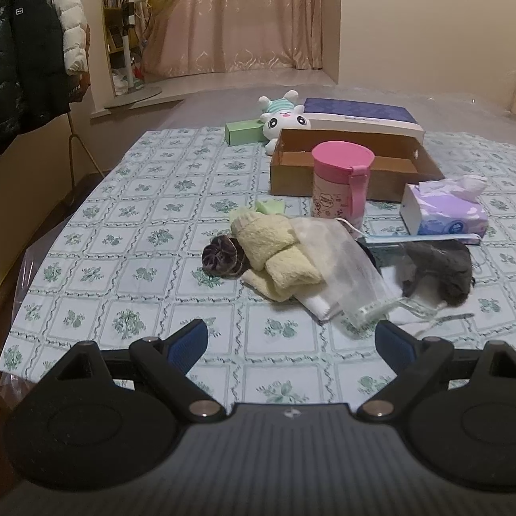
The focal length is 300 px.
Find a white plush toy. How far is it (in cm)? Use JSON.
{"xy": [280, 113], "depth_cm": 70.3}
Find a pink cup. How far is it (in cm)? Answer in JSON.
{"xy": [342, 164], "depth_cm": 38.8}
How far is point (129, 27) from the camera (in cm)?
116.9
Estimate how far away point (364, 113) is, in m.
0.801
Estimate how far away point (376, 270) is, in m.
0.375
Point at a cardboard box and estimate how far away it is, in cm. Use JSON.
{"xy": [401, 162], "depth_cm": 67.9}
